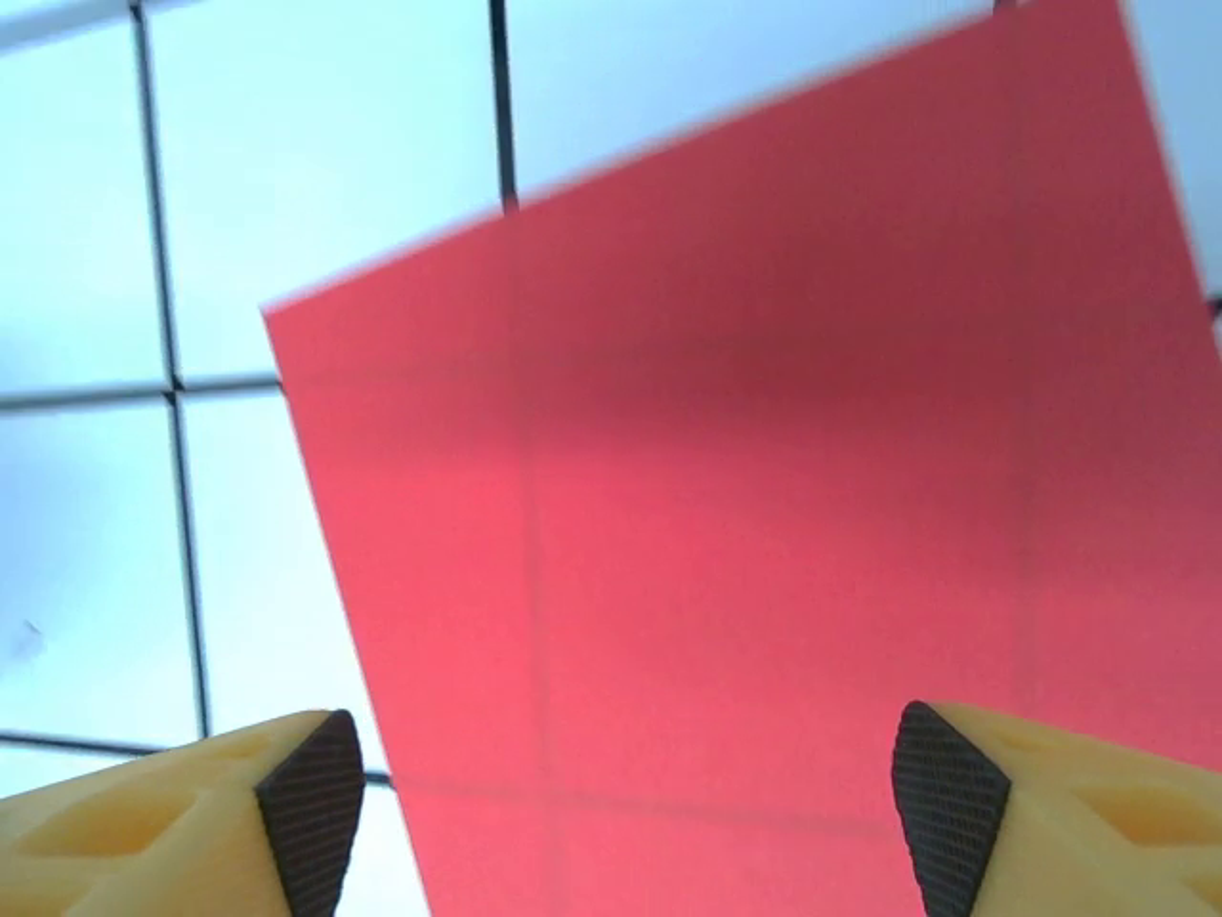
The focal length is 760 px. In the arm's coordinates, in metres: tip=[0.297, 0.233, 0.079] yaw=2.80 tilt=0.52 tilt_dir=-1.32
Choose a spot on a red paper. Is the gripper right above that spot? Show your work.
Red paper: pixel (808, 425)
Going straight down, the gripper lands at: (724, 618)
Error right in the picture ≈ 0.018 m
Error up in the picture ≈ 0.039 m
Picture right, in the arm's axes = (cos(yaw), sin(yaw)) = (cos(2.80), sin(2.80)) = (-0.942, 0.335)
Picture up, in the arm's axes = (-sin(yaw), cos(yaw)) = (-0.335, -0.942)
Move = error right · picture right + error up · picture up = 0.018 · (-0.942, 0.335) + 0.039 · (-0.335, -0.942) = (-0.030, -0.031) m
Target = tip + move = (0.297, 0.233) + (-0.030, -0.031) = (0.267, 0.202) m
Length of the move = √((-0.030)² + (-0.031)²) = 0.043 m
Lined up (within 0.02 m)? 0.043 ≥ 0.02, so no
